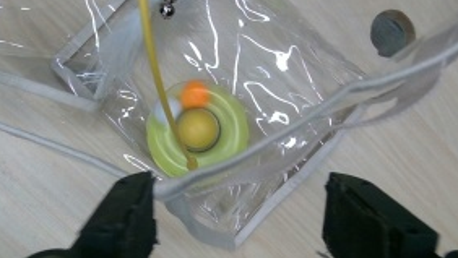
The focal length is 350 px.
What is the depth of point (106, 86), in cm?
32.8
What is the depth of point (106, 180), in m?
0.338
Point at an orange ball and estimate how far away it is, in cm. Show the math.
Position in the image: (194, 98)
Edge pixels: (180, 95), (208, 93)
Apparent size = √((208 - 180)² + (95 - 93)²) = 28 px
True size ≈ 2.3 cm
Distance = focal length · true size / apparent size = 350 · 2.3 / 28 = 28.7 cm
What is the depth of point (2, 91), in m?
0.325
